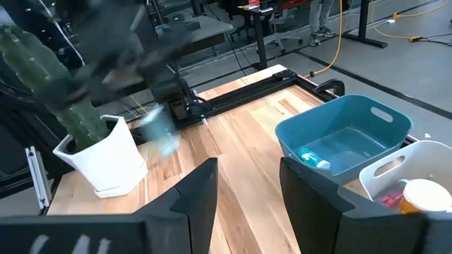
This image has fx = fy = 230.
(1) If the camera image were accidentally flipped horizontally once, which side of the gripper would the white cap at (426, 194) be on, left or right?
Solution: Left
(2) From the camera's view, which way would the cactus at (30, 58) have to be slid to move it away from the gripper, right or left?
Solution: Left
(3) From the camera's view, to catch the cactus at (30, 58) before it topples sideways into the white cap at (426, 194), put the support on its left or right side?
Solution: Right
(4) In pixel coordinates with the origin at the top-left and y increasing downward, which has the smaller y value: the white cap at (426, 194) or the cactus at (30, 58)?
Solution: The cactus
